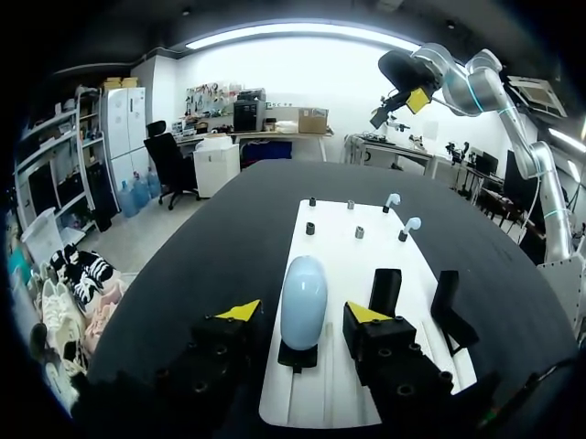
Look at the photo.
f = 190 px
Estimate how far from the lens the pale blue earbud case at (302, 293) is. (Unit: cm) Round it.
The pale blue earbud case at (302, 293) has a depth from the camera of 9 centimeters.
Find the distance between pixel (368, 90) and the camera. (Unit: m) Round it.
Seen from the camera, pixel (368, 90) lies at a depth of 2.28 meters.
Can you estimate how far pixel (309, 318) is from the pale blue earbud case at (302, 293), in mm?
The distance from the pale blue earbud case at (302, 293) to pixel (309, 318) is 13 millimeters.
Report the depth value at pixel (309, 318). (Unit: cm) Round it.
The distance from the camera to pixel (309, 318) is 8 centimeters.
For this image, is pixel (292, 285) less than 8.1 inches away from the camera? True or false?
True.
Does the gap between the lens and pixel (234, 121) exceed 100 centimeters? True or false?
True.
